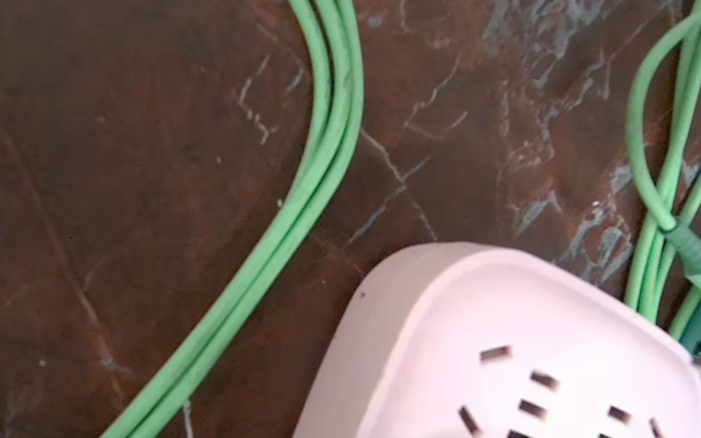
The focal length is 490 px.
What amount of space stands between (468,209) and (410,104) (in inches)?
1.16

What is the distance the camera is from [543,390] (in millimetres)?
103

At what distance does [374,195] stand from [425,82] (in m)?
0.029

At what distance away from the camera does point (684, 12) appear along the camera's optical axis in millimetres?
164

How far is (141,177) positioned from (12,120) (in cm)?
2.4

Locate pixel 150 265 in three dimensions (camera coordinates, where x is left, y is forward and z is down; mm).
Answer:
(42, 100, 9)

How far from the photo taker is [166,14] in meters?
0.103

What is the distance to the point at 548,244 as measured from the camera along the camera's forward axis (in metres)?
0.143

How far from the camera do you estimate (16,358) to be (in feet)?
0.291

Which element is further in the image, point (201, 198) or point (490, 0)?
point (490, 0)

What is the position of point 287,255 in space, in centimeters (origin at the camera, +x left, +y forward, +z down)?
(1.4, 10.5, 0.8)

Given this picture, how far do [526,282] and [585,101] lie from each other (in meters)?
0.069

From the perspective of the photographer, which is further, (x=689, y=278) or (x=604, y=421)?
(x=689, y=278)

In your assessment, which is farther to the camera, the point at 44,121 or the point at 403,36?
the point at 403,36

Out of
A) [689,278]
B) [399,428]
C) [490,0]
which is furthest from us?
[689,278]

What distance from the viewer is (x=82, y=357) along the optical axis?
0.307 ft

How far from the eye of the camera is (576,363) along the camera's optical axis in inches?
4.20

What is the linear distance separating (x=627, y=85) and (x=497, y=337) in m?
0.094

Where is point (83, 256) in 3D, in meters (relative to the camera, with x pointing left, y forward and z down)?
(0.053, 0.094, 0.007)

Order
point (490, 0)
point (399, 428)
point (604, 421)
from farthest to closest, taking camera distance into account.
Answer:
point (490, 0)
point (604, 421)
point (399, 428)

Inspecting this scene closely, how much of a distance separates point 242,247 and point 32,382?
49mm

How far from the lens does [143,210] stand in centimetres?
9.9

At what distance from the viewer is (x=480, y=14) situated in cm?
13.4
